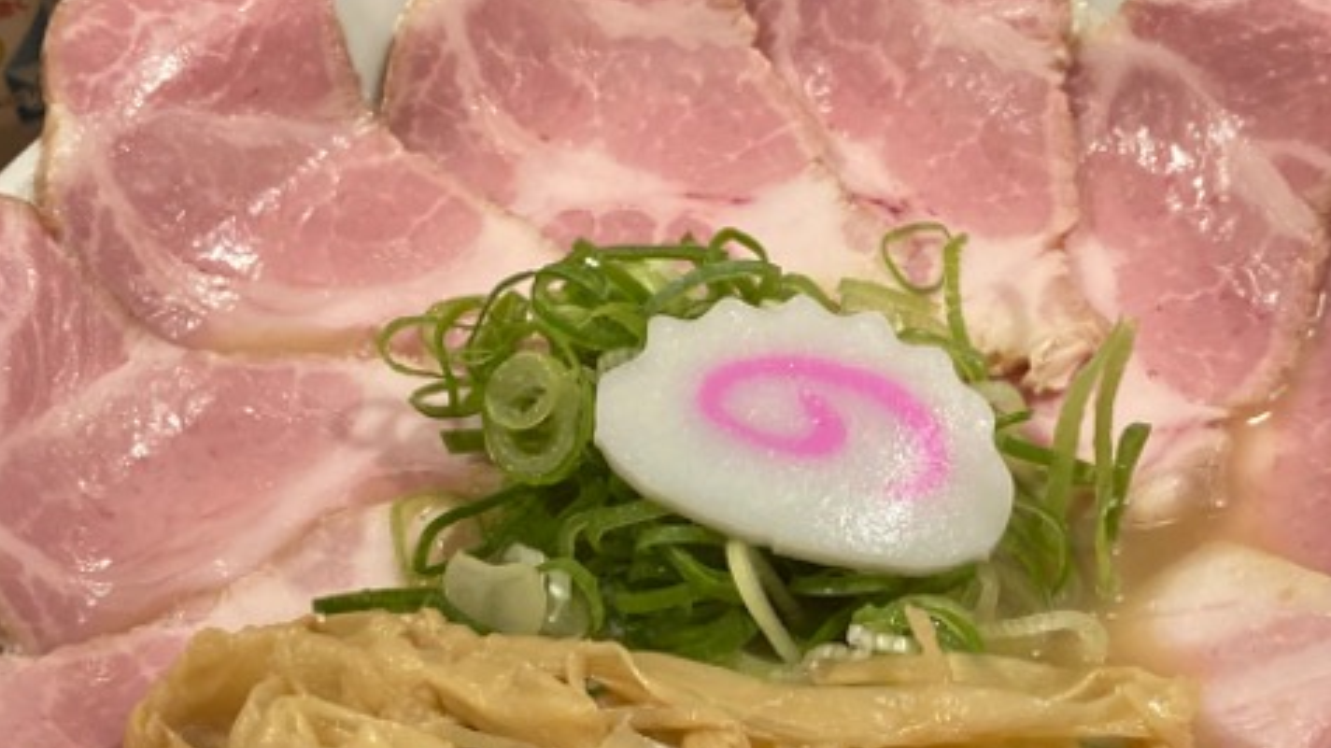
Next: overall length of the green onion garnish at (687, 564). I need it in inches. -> 3.8
